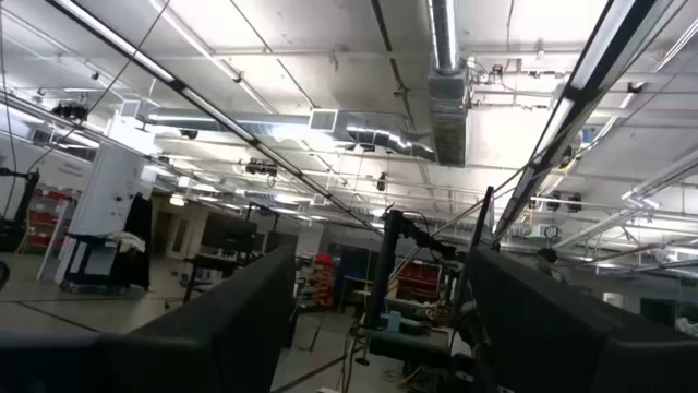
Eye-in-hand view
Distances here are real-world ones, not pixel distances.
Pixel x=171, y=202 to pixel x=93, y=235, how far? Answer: A string stretched from pixel x=171, y=202 to pixel x=93, y=235 would measure 1045 mm.
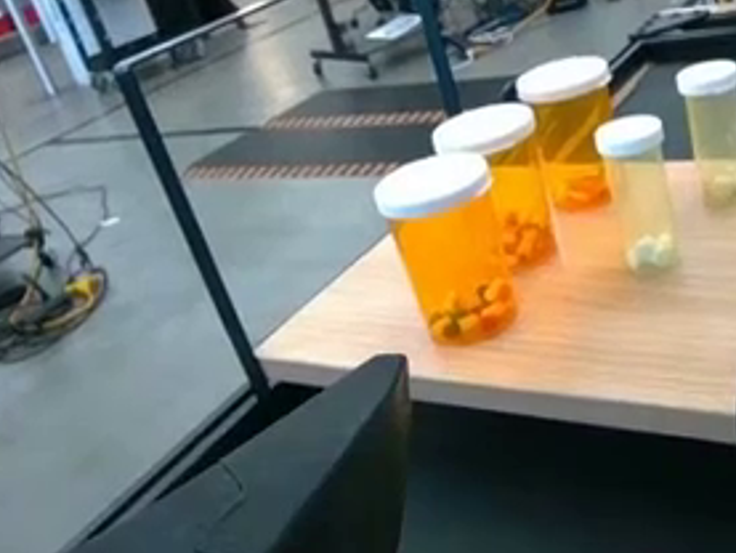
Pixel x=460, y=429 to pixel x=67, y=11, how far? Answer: A string stretched from pixel x=460, y=429 to pixel x=67, y=11 would measure 3797 mm.
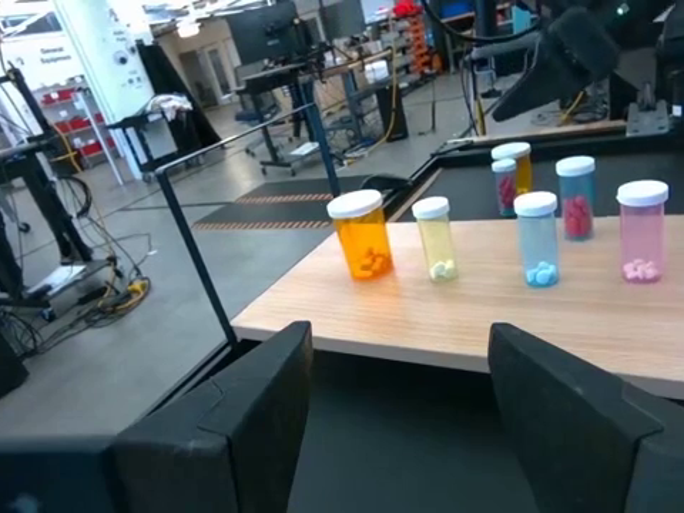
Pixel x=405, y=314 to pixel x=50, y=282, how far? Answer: A string stretched from pixel x=405, y=314 to pixel x=50, y=282 would measure 2647 mm.
